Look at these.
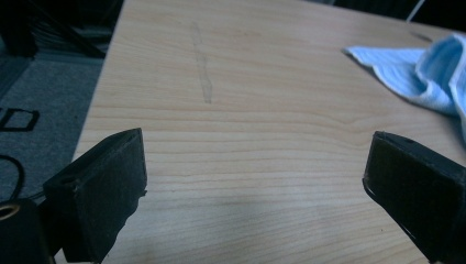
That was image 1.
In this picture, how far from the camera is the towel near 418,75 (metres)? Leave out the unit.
0.289
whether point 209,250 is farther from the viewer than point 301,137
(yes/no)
No
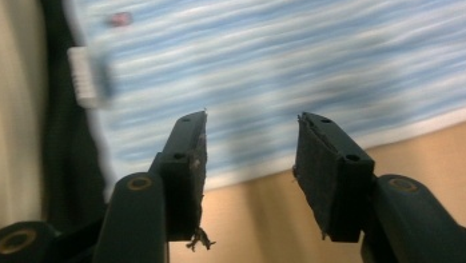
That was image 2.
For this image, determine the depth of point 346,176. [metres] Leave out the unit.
0.073
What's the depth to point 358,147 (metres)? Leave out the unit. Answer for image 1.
0.187
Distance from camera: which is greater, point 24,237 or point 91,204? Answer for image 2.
point 91,204
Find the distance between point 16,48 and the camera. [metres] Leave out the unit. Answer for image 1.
0.917
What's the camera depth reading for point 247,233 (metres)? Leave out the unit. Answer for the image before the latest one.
0.125
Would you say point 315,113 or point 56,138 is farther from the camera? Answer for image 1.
point 56,138
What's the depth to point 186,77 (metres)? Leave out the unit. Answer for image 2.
0.158
